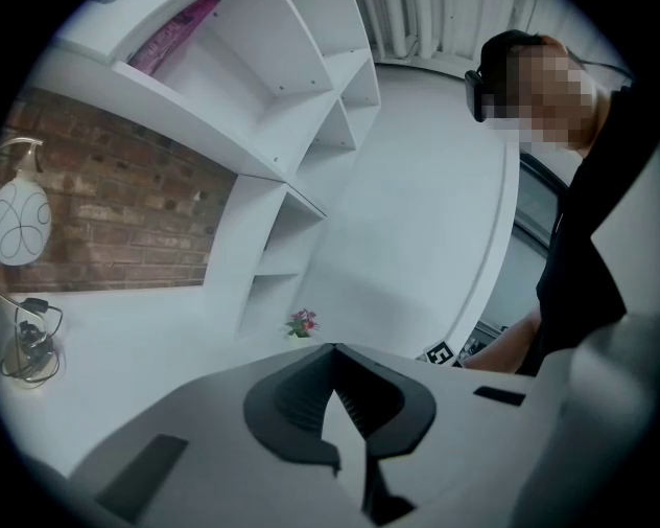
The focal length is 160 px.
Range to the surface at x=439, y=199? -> It's roughly 0.650 meters from the lens.
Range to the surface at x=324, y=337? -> It's roughly 0.827 meters from the lens.
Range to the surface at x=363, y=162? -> It's roughly 0.781 meters from the lens.
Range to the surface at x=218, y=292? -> It's roughly 0.459 meters from the lens.
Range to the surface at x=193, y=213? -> It's roughly 0.442 meters from the lens.
